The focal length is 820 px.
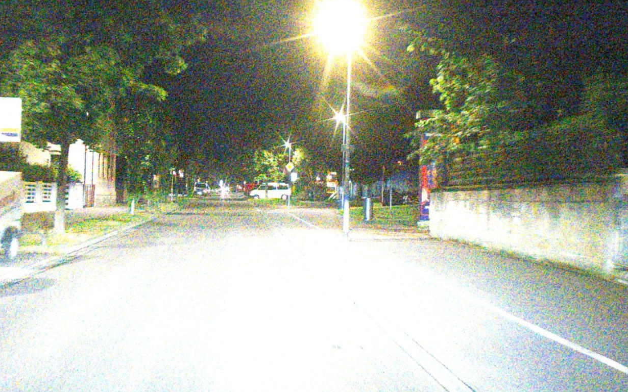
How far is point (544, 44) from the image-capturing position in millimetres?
18349

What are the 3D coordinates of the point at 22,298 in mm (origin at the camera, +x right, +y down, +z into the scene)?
(-4009, 1355, 11128)

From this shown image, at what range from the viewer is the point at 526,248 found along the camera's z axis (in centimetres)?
1778

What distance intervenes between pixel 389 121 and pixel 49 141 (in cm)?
5467

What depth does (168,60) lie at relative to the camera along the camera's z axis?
23211 millimetres

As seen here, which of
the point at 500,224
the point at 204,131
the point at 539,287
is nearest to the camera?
the point at 539,287

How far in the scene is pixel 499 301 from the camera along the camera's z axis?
11224mm

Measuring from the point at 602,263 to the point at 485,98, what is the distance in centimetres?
725

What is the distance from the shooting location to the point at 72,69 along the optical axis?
20.4m

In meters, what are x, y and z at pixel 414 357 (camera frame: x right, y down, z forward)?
(0.94, 1.43, 7.81)

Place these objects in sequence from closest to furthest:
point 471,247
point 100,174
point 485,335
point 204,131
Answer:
1. point 485,335
2. point 471,247
3. point 100,174
4. point 204,131

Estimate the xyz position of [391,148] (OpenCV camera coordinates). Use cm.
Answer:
(694, -404, 7439)

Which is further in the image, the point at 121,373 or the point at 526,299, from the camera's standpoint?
the point at 526,299

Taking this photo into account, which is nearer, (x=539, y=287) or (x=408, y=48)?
(x=539, y=287)

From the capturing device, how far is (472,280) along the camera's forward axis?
1359 cm

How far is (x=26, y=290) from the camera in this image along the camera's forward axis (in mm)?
12122

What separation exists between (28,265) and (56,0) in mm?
7397

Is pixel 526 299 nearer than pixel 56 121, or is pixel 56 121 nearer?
pixel 526 299

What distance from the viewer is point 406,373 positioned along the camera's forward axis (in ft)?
23.3

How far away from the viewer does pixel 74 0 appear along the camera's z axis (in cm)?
2004

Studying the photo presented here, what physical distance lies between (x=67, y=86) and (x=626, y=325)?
14748 mm

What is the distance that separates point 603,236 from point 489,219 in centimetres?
620

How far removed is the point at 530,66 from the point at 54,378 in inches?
604
